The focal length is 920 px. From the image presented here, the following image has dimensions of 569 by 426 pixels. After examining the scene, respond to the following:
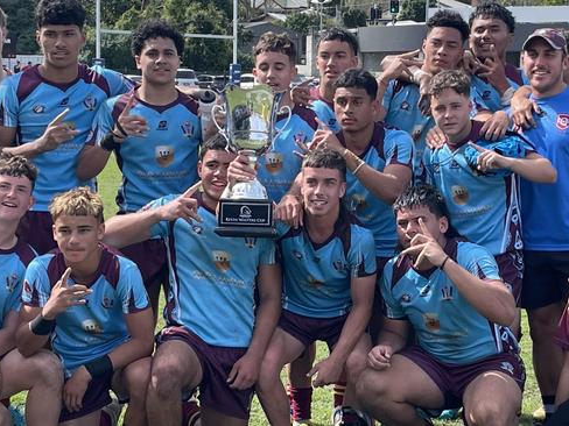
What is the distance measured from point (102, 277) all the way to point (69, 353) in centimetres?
46

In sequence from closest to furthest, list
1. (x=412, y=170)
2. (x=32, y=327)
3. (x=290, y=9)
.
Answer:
(x=32, y=327) → (x=412, y=170) → (x=290, y=9)

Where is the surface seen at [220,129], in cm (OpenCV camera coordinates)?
(-36, -47, 520)

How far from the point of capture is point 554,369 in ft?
17.8

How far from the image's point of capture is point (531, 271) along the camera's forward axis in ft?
17.7

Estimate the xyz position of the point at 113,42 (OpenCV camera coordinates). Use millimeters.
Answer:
(-8796, -8798, 46959)

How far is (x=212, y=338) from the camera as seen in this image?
4.87 metres

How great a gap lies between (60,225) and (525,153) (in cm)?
253

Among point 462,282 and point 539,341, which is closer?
point 462,282

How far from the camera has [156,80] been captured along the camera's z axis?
542cm

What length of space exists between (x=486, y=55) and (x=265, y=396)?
2.52m

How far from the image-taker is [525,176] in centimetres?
497

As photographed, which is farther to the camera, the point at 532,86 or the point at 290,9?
the point at 290,9

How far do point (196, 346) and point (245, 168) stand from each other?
3.19 ft

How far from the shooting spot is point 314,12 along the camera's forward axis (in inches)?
2762

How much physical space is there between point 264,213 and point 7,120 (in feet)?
6.04

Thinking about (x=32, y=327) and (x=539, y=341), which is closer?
(x=32, y=327)

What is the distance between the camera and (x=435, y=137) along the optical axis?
5300mm

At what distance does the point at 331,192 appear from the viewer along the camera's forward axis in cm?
488

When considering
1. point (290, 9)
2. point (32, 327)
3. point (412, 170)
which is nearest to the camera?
point (32, 327)

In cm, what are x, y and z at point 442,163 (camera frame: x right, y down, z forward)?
(89, -28, 521)

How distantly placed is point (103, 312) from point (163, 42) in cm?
169

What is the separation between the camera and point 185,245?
501 centimetres
